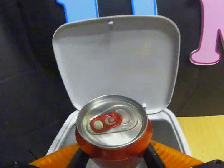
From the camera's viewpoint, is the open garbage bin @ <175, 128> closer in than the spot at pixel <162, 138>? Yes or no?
Yes
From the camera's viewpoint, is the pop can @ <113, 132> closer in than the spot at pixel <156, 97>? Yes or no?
Yes
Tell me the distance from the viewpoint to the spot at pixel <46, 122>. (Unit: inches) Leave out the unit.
27.0
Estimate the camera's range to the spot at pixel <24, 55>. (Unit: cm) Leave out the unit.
47.6
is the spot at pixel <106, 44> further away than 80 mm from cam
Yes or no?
Yes
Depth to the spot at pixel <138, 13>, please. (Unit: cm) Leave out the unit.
32.2
